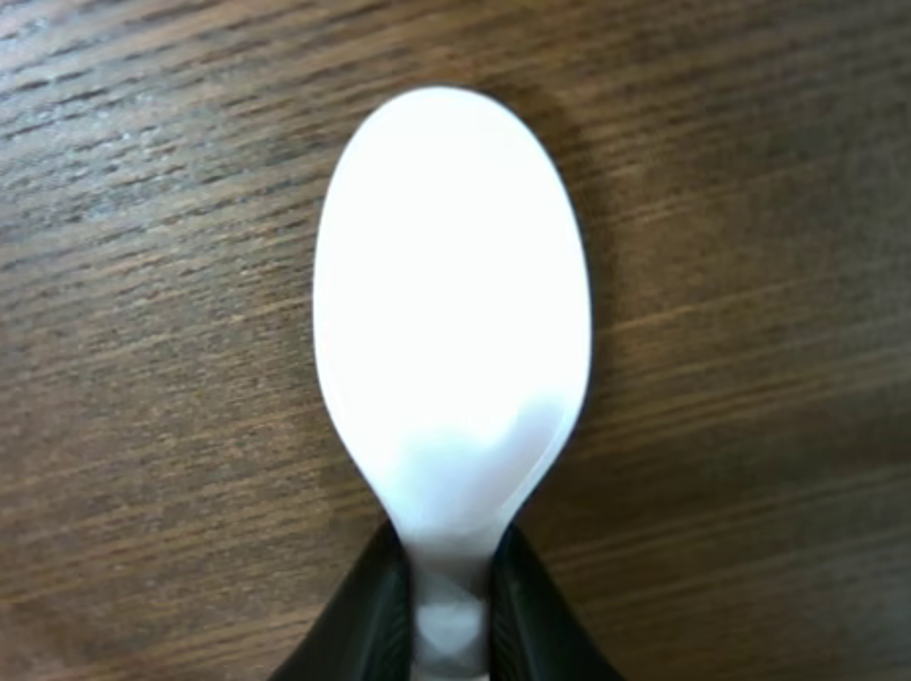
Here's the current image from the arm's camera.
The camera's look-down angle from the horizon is 67 deg.
